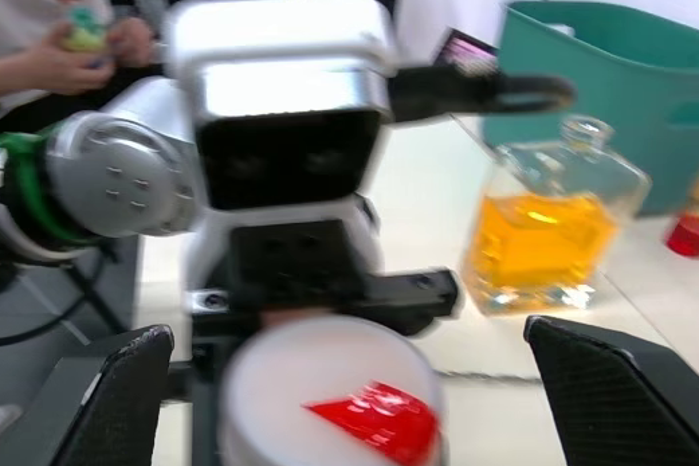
What's the actual width across the juice bottle located at (557, 199)?
A) 30cm
B) 9cm
C) 17cm
B
How long is the juice bottle located at (557, 199) in actual size?
A) 14cm
B) 80cm
C) 26cm
D) 45cm
A
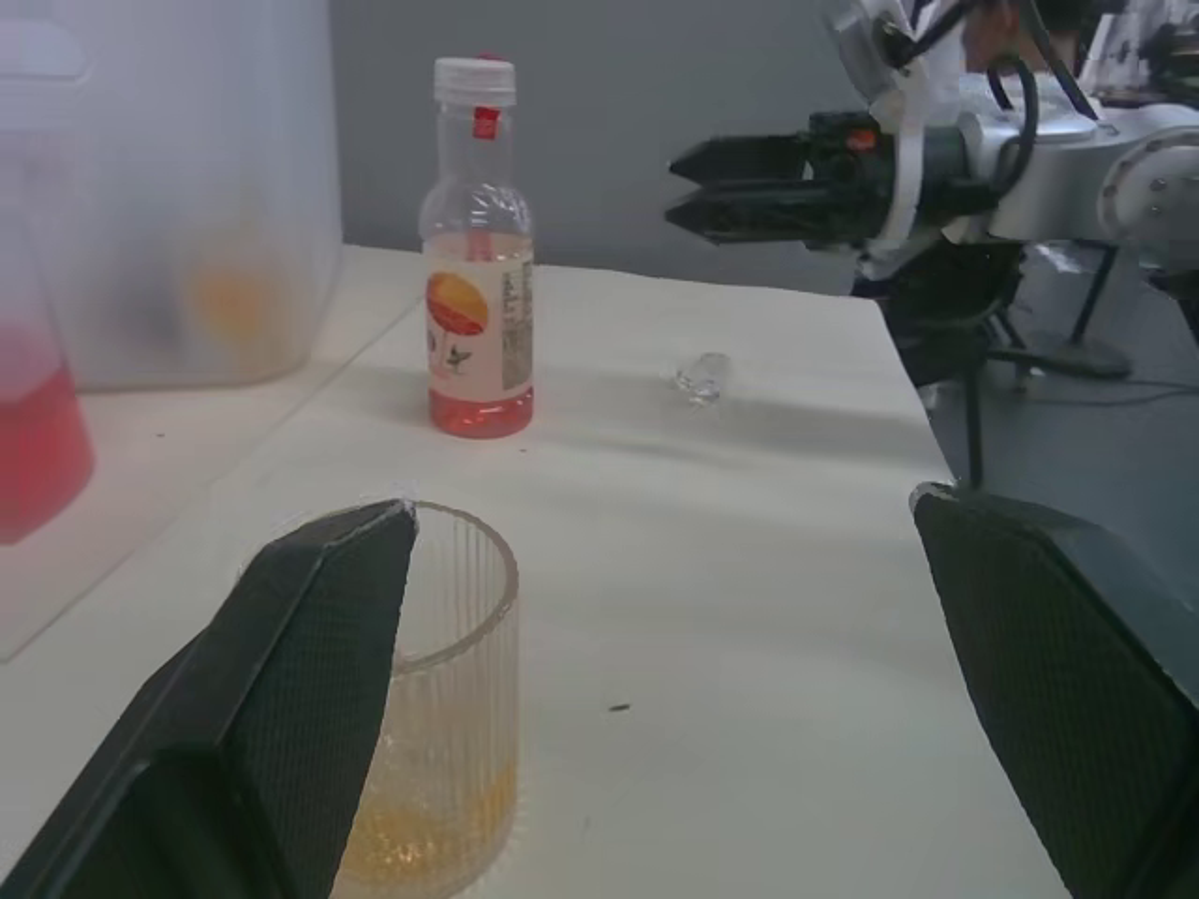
What's the actual width across the white cap located at (469, 83)?
A) 2cm
B) 4cm
A
How long is the white cap located at (469, 83) in actual size?
A) 11cm
B) 7cm
C) 17cm
D) 4cm
D
